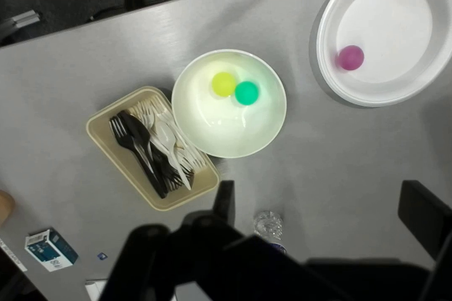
gripper opening for the yellow ball at (224,83) ... 40 millimetres
depth at the flat white plate ... 536 millimetres
the green ball at (247,93) width across ... 40 millimetres
the deep white bowl distance from lens ... 535 millimetres
the pink ball at (350,58) est. width ... 43 millimetres
